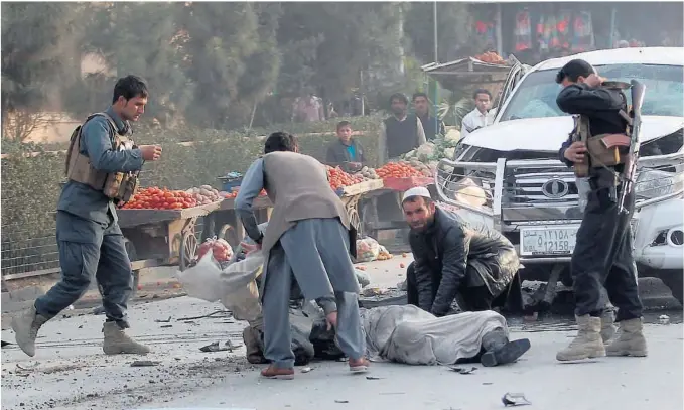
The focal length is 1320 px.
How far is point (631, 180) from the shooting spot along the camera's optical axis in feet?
27.8

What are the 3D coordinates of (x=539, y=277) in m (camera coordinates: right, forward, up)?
(1.64, 10.93, -0.60)

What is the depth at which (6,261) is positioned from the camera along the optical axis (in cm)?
1435

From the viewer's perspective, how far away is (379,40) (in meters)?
31.0

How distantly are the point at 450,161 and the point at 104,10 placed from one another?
11531mm

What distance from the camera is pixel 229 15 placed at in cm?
2553

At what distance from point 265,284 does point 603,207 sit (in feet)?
7.25

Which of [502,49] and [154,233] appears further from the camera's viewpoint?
[502,49]

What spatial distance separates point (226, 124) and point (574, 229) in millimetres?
17240

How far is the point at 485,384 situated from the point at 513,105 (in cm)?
515

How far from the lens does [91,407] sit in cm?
745

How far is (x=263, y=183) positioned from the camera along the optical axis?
8.30m

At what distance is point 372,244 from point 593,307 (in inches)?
305

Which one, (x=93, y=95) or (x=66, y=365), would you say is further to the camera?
(x=93, y=95)

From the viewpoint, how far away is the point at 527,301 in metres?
10.8

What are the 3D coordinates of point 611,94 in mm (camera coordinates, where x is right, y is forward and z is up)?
(1715, 8367, 704)

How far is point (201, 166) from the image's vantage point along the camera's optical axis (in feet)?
62.8

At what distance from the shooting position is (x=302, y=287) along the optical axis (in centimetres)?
808

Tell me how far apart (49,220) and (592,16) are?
1076 inches

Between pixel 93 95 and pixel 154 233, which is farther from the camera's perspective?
pixel 93 95

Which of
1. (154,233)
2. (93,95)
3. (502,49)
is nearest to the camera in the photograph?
(154,233)

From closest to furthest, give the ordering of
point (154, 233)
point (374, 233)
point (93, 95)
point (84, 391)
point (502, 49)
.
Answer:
point (84, 391), point (154, 233), point (374, 233), point (93, 95), point (502, 49)

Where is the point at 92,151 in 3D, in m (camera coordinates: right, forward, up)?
(-1.69, 8.94, 0.36)
